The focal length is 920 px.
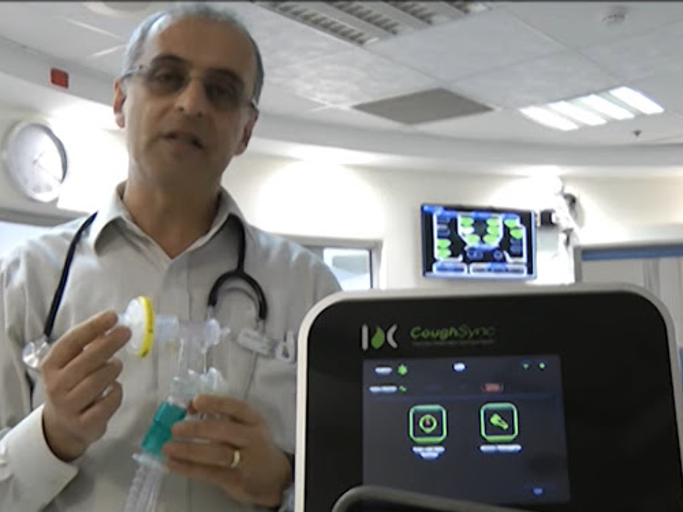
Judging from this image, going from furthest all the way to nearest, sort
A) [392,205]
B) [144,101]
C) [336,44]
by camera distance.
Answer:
[392,205] → [144,101] → [336,44]

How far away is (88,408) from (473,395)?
0.31 metres

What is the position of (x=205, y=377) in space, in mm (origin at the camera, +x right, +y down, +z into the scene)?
(-115, 103, 774)

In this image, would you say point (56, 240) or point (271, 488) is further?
point (56, 240)

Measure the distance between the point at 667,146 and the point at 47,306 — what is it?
3.36ft

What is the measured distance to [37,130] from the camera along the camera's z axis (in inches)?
46.8

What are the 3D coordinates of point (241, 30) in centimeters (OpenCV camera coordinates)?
(-6, -14, 56)

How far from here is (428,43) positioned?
20.2 inches

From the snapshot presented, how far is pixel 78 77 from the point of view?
72 cm

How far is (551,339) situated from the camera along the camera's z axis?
29.2 inches

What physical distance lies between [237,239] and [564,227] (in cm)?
529

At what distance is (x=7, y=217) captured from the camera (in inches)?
115

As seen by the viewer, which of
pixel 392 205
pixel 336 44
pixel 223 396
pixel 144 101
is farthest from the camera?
pixel 392 205

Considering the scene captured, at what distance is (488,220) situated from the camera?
6041 mm

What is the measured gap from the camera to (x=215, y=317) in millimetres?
942

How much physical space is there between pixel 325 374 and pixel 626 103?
1.02 feet

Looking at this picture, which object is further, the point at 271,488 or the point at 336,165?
the point at 336,165

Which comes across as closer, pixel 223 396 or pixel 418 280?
pixel 223 396

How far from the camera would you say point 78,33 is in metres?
0.52

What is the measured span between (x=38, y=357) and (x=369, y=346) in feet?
1.10

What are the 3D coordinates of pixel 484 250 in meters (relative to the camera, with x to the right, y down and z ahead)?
(0.94, -0.04, 6.06)

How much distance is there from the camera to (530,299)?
751mm

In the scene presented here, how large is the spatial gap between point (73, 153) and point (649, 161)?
87 cm
